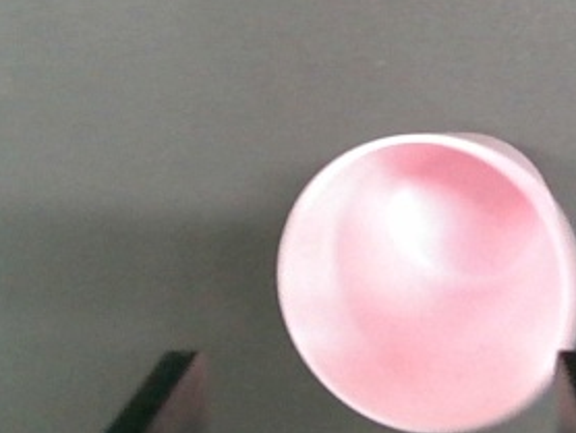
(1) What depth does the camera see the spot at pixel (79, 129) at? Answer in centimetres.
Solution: Looks like 30.6 cm.
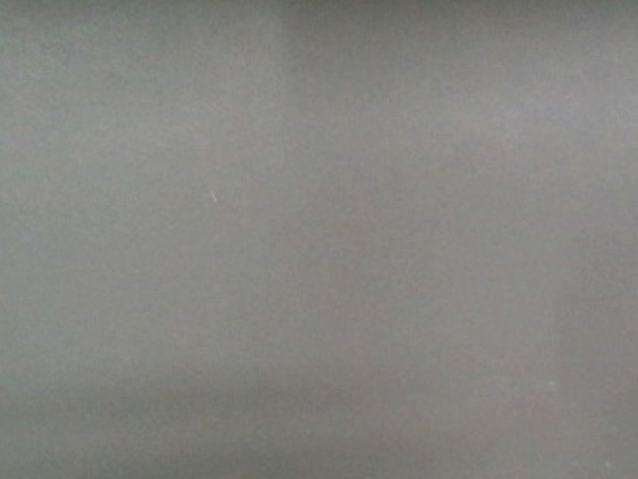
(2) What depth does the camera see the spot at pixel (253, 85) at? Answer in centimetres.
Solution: Looks like 60.1 cm.
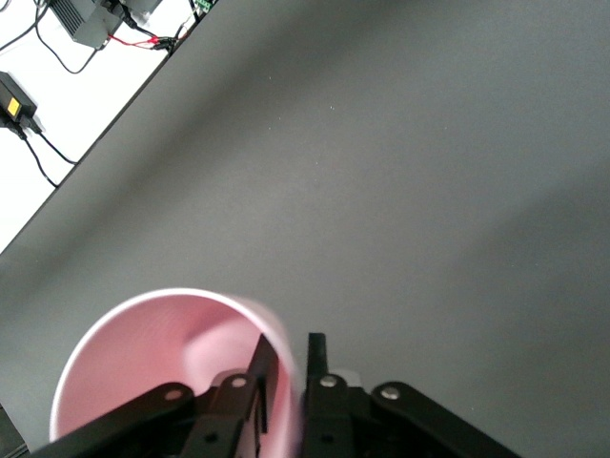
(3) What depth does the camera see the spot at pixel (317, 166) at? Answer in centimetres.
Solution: Looks like 56.0 cm.
